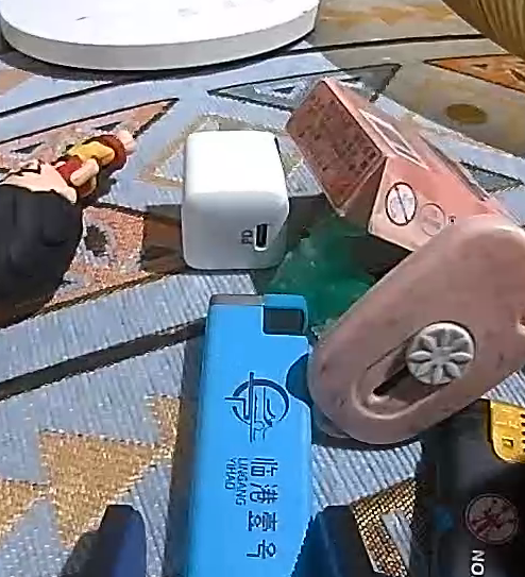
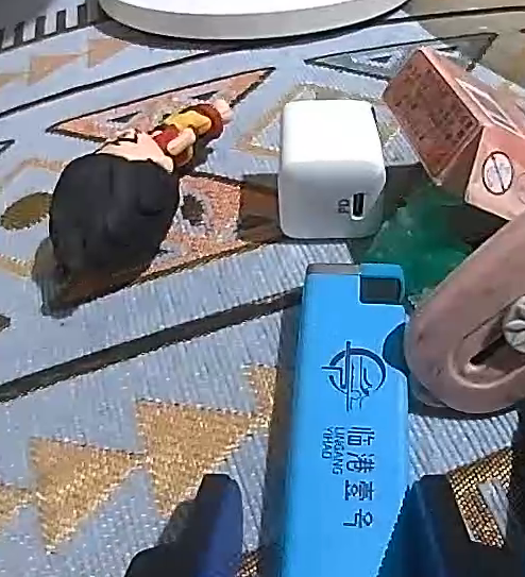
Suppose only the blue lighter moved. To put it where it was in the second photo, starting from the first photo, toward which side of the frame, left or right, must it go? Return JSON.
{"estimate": "right"}

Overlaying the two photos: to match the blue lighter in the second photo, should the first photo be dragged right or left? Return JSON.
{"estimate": "right"}

